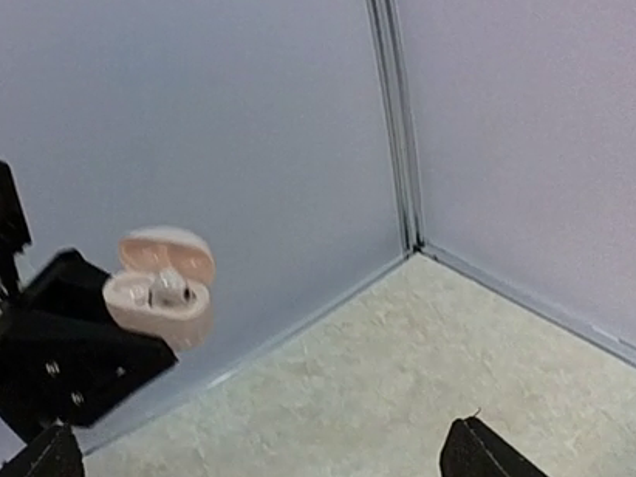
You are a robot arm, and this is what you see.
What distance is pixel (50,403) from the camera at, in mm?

In this image, the depth of pixel (50,403) is roughly 231 millimetres.

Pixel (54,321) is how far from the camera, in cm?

The range from the camera to pixel (54,321) is 22.0 centimetres.

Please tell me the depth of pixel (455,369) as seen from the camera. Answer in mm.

The depth of pixel (455,369) is 682 millimetres.

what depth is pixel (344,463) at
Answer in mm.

The camera is separated from pixel (344,463) by 596 millimetres.

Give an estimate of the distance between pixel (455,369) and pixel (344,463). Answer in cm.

Pixel (344,463) lies at a distance from pixel (455,369) of about 19.6 centimetres.

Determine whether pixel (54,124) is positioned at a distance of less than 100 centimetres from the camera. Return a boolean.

true

